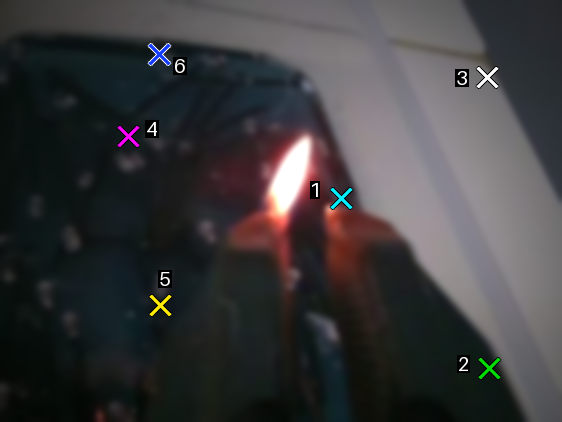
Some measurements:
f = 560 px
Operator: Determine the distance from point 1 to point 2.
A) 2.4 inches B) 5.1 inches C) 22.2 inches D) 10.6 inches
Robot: B)
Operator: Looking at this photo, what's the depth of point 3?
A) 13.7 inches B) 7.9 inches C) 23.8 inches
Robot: A)
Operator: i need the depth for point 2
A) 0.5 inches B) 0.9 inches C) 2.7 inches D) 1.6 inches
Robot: C)
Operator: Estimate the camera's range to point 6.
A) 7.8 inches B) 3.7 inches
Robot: A)
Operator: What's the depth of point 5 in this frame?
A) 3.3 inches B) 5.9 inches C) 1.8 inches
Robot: B)
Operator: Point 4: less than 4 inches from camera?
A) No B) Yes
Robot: A)
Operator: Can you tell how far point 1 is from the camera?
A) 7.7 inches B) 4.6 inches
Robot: A)
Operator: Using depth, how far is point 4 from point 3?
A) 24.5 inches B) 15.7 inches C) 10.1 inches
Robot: C)
